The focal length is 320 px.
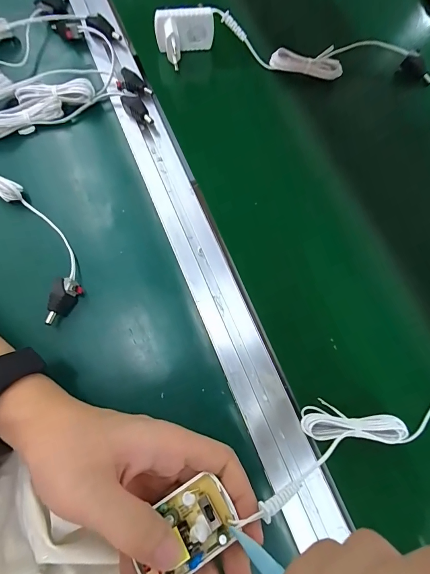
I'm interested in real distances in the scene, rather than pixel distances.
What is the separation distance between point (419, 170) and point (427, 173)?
0.042ft

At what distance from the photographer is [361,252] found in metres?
0.492

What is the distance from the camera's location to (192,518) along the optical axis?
0.184 metres

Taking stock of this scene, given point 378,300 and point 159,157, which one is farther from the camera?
point 378,300

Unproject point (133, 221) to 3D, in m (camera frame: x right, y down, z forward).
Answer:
(-0.076, -0.061, 0.302)

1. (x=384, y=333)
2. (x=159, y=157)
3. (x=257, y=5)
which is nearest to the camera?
(x=159, y=157)

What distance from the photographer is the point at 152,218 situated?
0.305m

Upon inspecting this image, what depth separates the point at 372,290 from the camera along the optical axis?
50.2 centimetres

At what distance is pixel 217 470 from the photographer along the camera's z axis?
192 millimetres

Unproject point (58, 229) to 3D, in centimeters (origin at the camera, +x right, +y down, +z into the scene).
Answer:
(-14.3, -5.2, 29.6)

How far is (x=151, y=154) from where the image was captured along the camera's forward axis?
0.324 m

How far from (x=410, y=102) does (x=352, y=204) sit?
133mm

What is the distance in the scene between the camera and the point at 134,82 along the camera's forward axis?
1.071 feet

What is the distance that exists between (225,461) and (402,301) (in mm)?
421

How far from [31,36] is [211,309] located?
34.3 cm

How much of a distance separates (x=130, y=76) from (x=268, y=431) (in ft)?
1.167

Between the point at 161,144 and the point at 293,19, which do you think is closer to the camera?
the point at 161,144

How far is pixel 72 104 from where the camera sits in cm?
31.9

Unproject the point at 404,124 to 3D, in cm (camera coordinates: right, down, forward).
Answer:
(23.5, -20.2, 40.2)

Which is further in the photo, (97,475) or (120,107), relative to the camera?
(120,107)

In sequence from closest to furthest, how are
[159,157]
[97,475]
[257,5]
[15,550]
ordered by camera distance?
[97,475] < [15,550] < [159,157] < [257,5]

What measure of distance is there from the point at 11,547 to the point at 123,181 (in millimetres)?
285

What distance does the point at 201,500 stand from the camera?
187 mm
